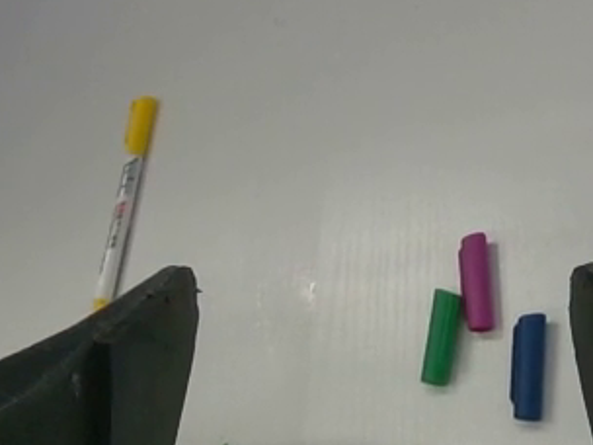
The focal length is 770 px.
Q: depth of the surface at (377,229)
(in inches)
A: 14.6
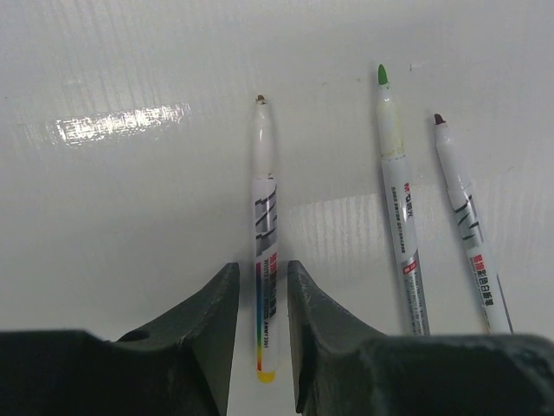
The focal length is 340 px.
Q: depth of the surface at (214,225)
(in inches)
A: 5.5
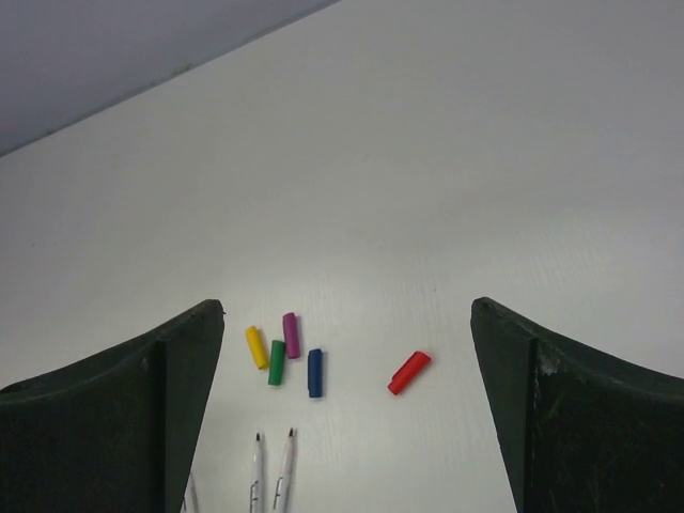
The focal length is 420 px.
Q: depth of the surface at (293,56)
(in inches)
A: 20.9
